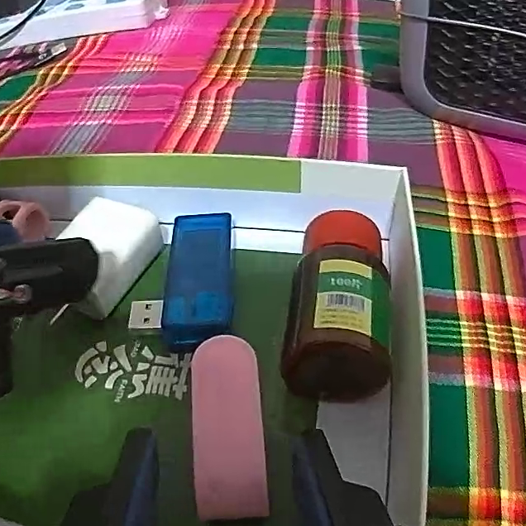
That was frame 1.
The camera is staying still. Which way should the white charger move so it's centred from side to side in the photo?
right
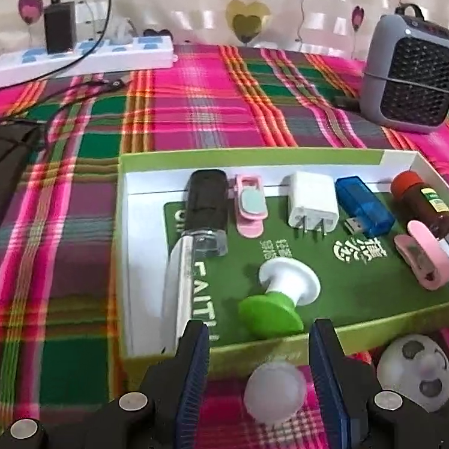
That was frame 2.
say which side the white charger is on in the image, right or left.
right
